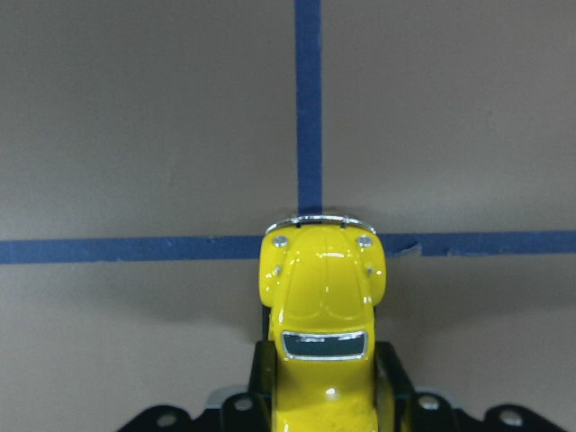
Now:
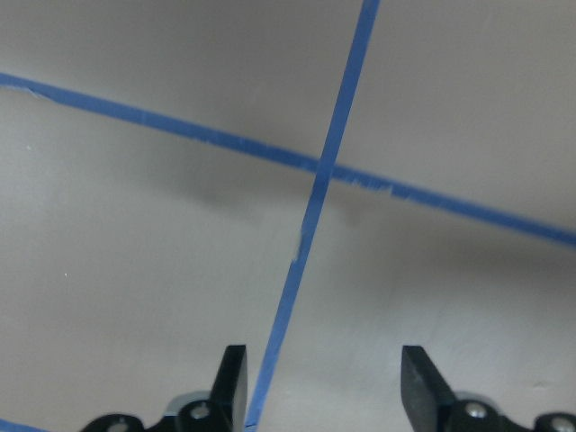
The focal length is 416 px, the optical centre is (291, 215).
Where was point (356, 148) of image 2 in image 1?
[356, 146]
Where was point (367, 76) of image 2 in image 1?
[330, 17]
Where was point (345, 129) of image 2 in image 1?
[324, 120]
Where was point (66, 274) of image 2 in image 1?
out of view
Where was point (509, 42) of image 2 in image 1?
out of view
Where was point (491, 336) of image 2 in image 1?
out of view
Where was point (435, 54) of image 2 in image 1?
out of view
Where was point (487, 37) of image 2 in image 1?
out of view
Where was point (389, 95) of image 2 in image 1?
[379, 37]
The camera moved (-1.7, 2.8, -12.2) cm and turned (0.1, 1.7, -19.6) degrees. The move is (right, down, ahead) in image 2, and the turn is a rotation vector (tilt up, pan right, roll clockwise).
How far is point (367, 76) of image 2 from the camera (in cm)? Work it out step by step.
Match in image 1: (330, 17)
Lens distortion: small
Without the rotation = (330, 17) rotated by (-0.1, -1.7, 19.6) degrees = (381, 41)
Parallax in y = 41 − 76 = -35 px
Pixels from centre = 41 − 215 = -174 px
Depth = (focal length × move down − pixels from centre × move ahead) / parallax = (416 × 2.8 − (-174) × (-12.2)) / (-35) = (1164.8 − 2122.8) / (-35) = -958 / (-35) = 27.4 cm
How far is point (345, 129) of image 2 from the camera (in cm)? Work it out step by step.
Match in image 1: (324, 120)
Lens distortion: small
Without the rotation = (324, 120) rotated by (-0.1, -1.7, 19.6) degrees = (342, 135)
Parallax in y = 135 − 129 = 6 px, too small to triangulate
Estimated depth ≈ 28.2 cm
